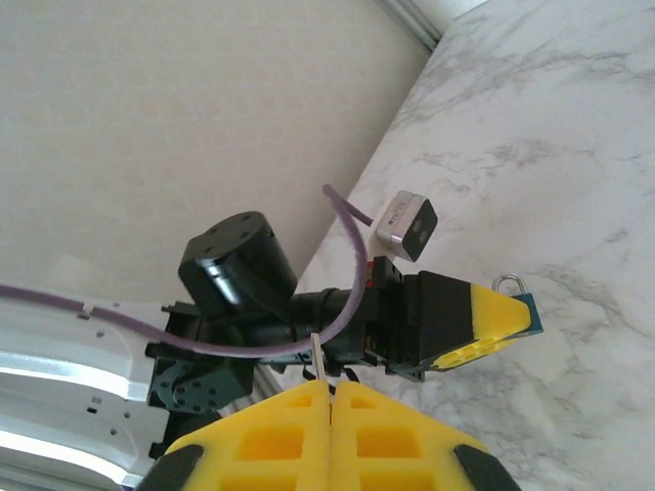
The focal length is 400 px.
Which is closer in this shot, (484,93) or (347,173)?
(484,93)

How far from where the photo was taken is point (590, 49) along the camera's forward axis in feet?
1.349

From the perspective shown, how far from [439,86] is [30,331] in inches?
24.72

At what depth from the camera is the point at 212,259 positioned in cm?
25.0

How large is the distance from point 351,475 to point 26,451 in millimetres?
378

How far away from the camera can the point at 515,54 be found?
520mm

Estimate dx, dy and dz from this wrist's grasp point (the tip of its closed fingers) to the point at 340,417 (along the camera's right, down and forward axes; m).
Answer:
(0.002, -0.005, -0.020)

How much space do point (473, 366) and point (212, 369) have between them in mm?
204

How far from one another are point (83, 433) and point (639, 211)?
464 millimetres

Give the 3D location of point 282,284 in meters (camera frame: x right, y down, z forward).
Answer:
(-0.031, 0.025, 0.280)

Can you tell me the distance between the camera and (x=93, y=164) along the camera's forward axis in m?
0.602

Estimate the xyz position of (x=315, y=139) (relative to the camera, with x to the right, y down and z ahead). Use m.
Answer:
(-0.021, -0.204, 0.754)

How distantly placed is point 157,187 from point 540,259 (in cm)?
56.0

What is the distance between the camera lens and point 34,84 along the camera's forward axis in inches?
22.00

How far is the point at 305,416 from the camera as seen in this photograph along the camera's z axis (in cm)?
7.4

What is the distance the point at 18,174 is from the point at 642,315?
2.366ft

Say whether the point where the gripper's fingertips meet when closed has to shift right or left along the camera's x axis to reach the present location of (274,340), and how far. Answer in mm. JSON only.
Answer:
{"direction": "left", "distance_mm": 38}

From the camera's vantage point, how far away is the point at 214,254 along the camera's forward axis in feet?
0.836

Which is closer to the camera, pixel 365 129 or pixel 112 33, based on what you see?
pixel 112 33

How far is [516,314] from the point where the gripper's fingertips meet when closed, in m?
0.191

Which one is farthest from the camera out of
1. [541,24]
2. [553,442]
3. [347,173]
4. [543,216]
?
[347,173]

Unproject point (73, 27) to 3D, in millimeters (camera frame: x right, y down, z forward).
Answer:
(-363, -317, 571)

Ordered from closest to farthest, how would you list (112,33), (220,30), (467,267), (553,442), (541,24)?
1. (553,442)
2. (467,267)
3. (541,24)
4. (112,33)
5. (220,30)

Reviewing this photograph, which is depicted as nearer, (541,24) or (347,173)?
(541,24)

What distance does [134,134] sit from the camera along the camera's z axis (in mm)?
621

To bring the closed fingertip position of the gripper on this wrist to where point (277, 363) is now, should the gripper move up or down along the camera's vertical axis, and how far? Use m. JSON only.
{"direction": "down", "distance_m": 0.050}

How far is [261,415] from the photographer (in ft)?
0.242
